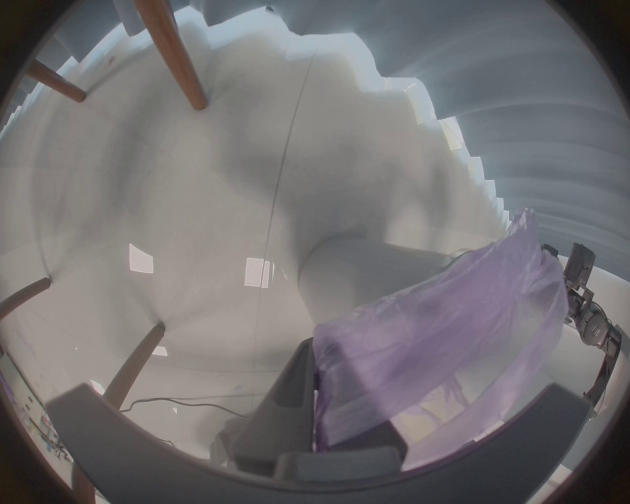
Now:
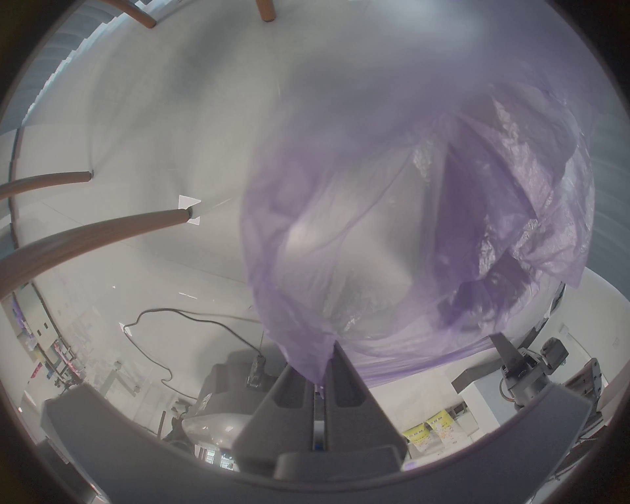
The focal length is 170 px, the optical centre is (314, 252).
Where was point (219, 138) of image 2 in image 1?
[173, 261]
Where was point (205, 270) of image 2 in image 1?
[189, 368]
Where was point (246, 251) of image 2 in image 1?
[223, 351]
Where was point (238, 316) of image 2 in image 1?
[227, 395]
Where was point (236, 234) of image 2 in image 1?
[211, 340]
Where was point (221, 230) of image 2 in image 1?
[197, 338]
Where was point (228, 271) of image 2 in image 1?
[210, 366]
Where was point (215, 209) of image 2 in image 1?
[186, 323]
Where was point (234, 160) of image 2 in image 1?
[193, 281]
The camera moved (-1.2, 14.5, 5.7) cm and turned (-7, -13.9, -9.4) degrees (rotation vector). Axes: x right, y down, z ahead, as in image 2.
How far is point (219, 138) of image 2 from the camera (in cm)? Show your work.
In image 1: (173, 261)
Lens distortion: too large to triangulate
Depth ≈ 23.7 cm
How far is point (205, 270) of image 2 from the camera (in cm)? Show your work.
In image 1: (189, 368)
Lens distortion: too large to triangulate
Depth ≈ 32.3 cm
